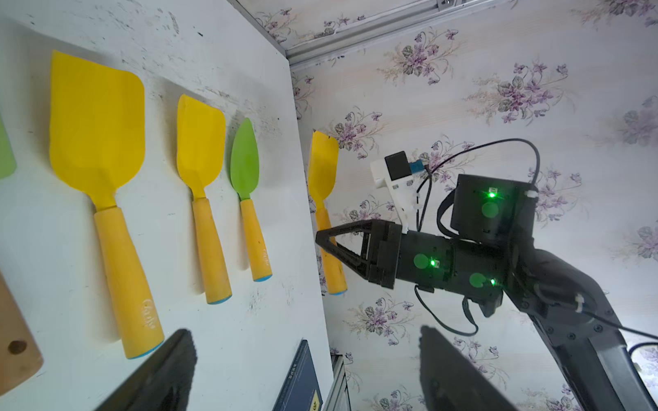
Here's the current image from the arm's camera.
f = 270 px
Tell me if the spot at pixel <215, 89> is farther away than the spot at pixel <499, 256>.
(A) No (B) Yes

(B) Yes

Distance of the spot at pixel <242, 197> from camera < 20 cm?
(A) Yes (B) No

(B) No

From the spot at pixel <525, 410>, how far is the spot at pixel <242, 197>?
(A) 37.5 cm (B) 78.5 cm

(B) 78.5 cm

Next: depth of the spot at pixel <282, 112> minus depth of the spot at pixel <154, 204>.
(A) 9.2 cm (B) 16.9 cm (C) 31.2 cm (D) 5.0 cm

(C) 31.2 cm

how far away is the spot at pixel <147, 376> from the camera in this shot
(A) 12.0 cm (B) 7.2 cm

(B) 7.2 cm

